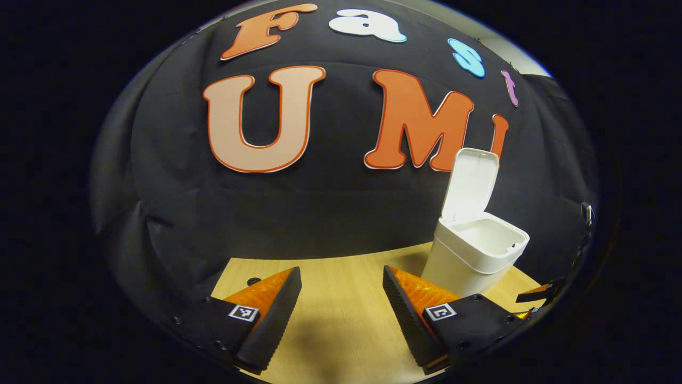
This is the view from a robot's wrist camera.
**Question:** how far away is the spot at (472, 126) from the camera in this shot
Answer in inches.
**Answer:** 16.3

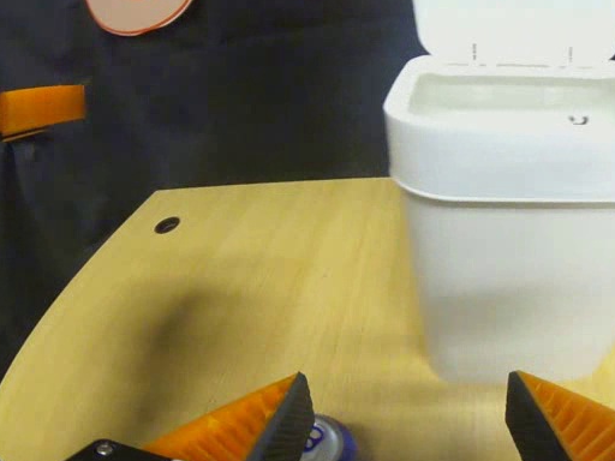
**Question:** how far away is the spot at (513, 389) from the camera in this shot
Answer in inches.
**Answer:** 4.8

